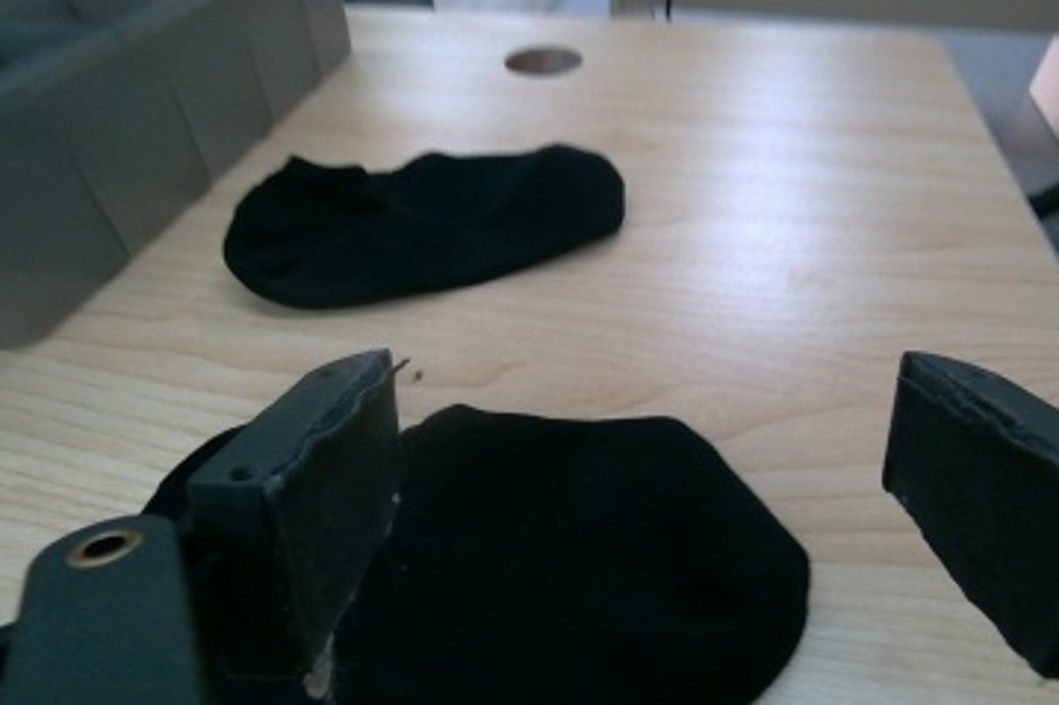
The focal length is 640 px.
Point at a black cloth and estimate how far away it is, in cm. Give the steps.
Position in the image: (346, 237)
Edges: (224, 236), (622, 218)
Apparent size = sqrt((622 - 224)**2 + (236 - 218)**2) = 398 px
Physical size ~ 15.7 cm
Depth = focal length * physical size / apparent size = 640 * 15.7 / 398 = 25.2 cm
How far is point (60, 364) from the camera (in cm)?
22.3
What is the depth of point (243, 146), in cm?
31.6
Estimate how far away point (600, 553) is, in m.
0.168
